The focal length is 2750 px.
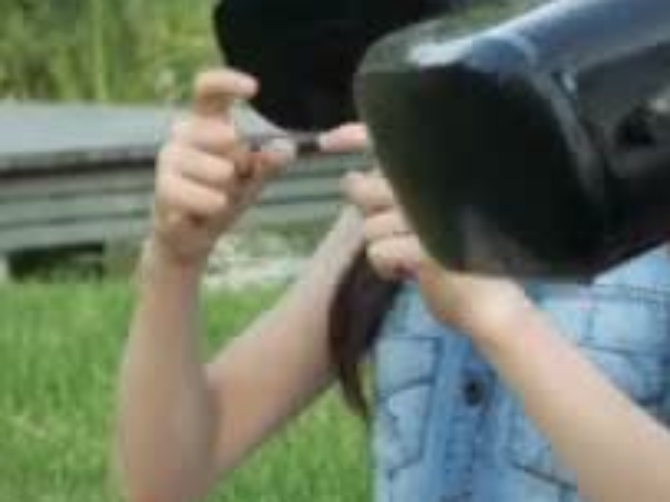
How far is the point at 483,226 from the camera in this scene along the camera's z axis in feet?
4.34

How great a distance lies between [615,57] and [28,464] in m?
3.21

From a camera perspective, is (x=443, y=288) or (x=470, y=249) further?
(x=443, y=288)

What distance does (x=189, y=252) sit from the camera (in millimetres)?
2008

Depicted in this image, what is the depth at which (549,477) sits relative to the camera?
80.1 inches

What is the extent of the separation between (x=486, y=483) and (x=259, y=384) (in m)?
0.24

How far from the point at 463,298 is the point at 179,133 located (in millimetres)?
249

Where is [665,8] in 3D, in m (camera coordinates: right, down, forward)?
(0.16, -0.12, 1.30)

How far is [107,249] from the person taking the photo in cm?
778

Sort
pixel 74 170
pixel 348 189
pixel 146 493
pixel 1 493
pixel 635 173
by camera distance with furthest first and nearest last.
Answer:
pixel 74 170 → pixel 1 493 → pixel 146 493 → pixel 348 189 → pixel 635 173

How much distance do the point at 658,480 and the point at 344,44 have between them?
363 mm

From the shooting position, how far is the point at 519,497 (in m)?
2.04

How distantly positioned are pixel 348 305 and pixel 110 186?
5.53 meters

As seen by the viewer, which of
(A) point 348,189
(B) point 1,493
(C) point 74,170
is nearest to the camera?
(A) point 348,189

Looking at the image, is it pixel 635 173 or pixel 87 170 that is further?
pixel 87 170

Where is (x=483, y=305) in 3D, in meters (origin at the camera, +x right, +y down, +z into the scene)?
(0.10, 0.04, 1.81)

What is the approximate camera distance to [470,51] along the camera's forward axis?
4.18 ft

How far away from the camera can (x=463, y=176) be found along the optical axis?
1.31 metres

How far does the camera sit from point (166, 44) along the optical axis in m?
10.7

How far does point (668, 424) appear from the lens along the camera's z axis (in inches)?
79.1

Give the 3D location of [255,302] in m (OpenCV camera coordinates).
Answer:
(-0.18, 0.11, 6.15)

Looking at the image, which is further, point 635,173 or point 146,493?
point 146,493

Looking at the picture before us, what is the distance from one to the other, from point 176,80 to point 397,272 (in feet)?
28.7
